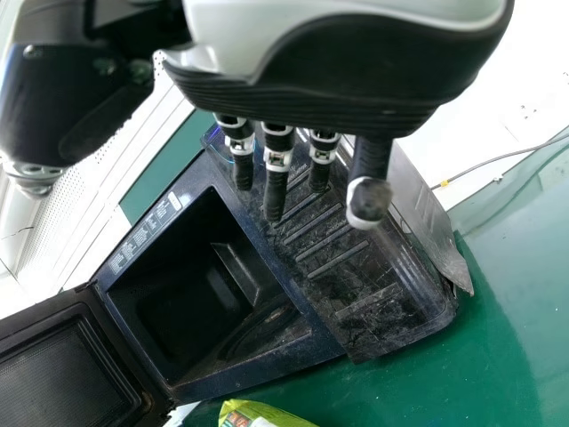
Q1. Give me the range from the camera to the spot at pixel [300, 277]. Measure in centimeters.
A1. ~26.3 centimeters

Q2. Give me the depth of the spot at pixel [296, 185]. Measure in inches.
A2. ~9.7 inches

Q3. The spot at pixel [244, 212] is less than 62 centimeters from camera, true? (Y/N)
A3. Y

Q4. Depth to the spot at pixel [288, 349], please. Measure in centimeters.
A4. ~32.3 centimeters

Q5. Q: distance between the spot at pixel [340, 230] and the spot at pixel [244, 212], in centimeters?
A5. ~8.5 centimeters

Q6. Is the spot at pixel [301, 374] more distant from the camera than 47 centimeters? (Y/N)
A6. N

